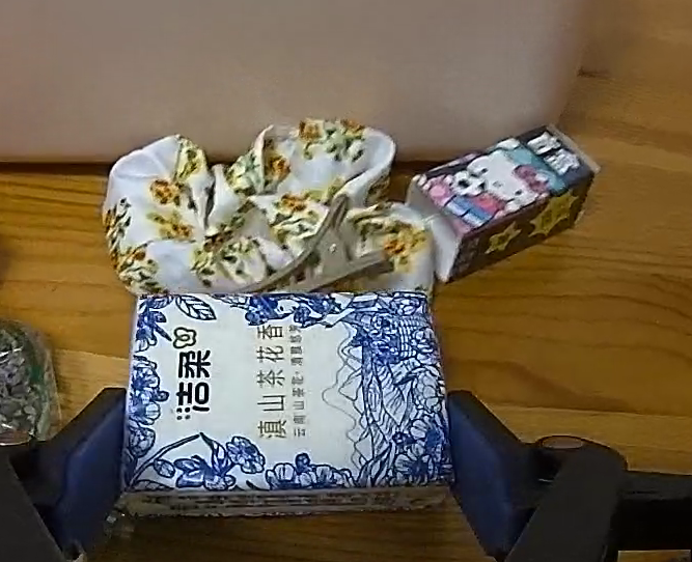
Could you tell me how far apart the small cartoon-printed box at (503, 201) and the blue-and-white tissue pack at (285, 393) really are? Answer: 9cm
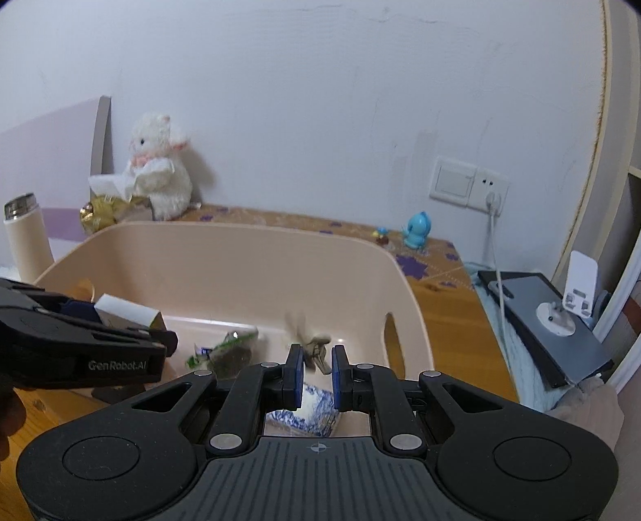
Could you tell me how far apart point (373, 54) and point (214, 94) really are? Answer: 33cm
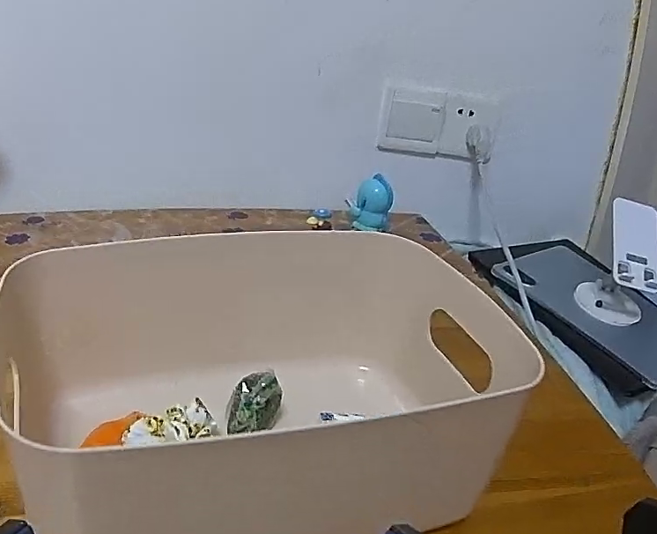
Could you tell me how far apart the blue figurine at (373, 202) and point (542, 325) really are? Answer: 26cm
